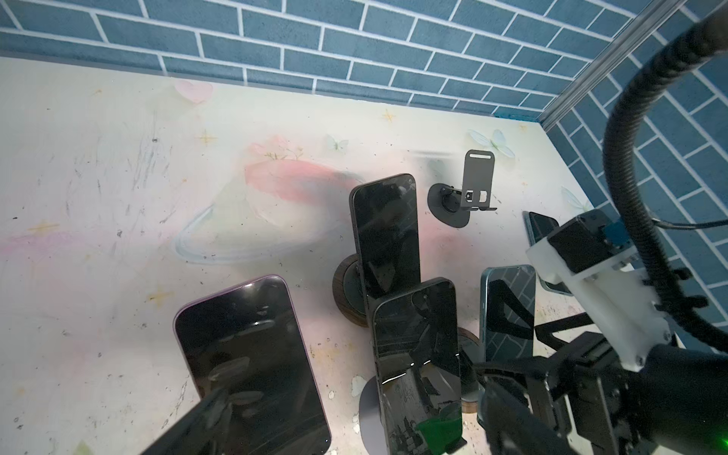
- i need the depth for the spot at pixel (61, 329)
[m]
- Around 0.238 m.
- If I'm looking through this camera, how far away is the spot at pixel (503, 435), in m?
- The depth is 0.081 m.
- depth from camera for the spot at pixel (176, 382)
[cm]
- Estimated at 24.4 cm.
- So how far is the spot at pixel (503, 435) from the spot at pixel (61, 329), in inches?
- I'd say 14.1 in.
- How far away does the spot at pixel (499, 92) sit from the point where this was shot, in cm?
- Maybe 60.9 cm.
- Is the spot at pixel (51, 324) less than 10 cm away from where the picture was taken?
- Nope.
